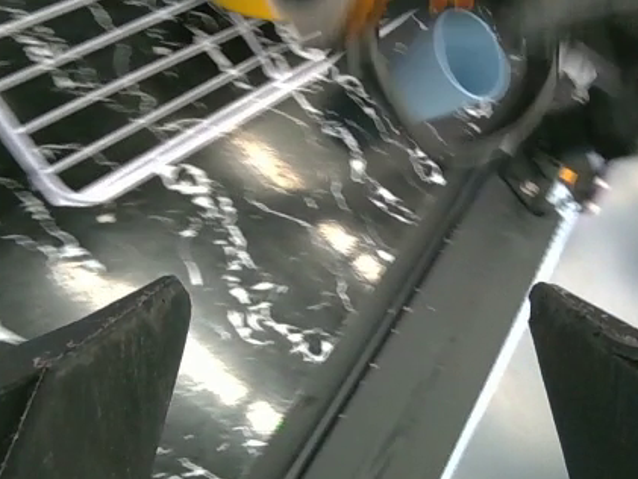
the surface at (450, 219) depth from viewpoint	583 mm
the surface at (469, 82) depth from viewpoint	519 mm
the surface at (605, 126) depth from viewpoint	596 mm
